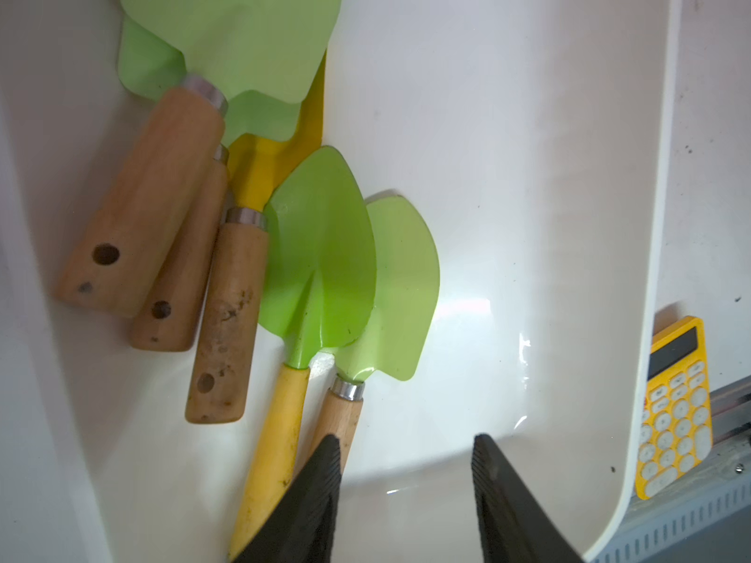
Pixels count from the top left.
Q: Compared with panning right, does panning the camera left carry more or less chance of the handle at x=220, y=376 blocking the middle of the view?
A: more
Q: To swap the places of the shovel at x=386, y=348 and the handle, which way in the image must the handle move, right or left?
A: right
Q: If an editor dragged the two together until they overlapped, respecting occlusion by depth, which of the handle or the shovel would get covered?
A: the shovel
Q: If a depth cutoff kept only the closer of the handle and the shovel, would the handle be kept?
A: yes
